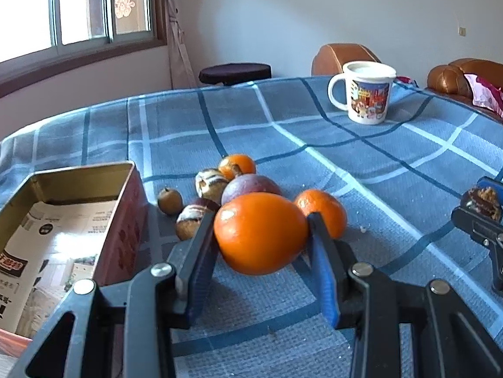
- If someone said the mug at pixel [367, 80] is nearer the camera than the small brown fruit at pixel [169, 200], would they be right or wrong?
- Wrong.
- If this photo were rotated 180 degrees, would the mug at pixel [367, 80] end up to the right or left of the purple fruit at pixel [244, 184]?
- Left.
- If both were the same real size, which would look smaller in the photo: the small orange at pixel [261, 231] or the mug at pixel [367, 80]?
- The mug.
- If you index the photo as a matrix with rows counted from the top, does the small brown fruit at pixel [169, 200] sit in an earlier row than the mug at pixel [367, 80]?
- No.
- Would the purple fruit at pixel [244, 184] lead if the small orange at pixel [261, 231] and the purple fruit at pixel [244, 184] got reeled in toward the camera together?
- No.
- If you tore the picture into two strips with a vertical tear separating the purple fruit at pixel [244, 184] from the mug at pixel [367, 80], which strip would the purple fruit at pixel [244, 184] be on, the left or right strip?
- Left.
